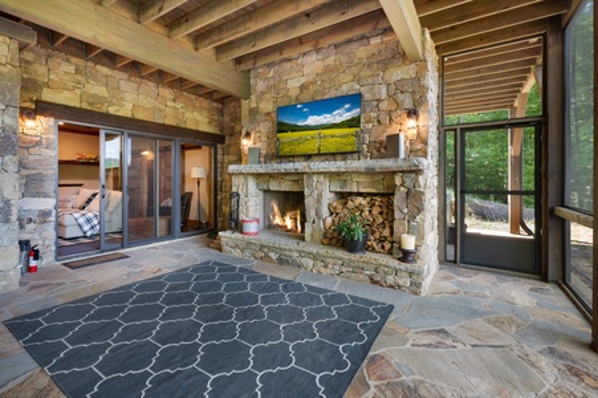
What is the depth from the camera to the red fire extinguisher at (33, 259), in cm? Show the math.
Opposite edges: (34, 246), (33, 273)
Actual size across the line of sight ≈ 34.7 cm
Size in pixels = √((34 − 33)² + (273 − 246)²) = 27 px
Focal length ≈ 280 px
Depth = focal length × actual size / size in pixels = 280 × 34.7 / 27 = 359.9 cm
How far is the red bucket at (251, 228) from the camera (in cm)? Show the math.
Opposite edges: (241, 226), (259, 226)
Actual size across the line of sight ≈ 27.8 cm
Size in pixels = 259 − 241 = 18 px
Depth = focal length × actual size / size in pixels = 280 × 27.8 / 18 = 432.4 cm
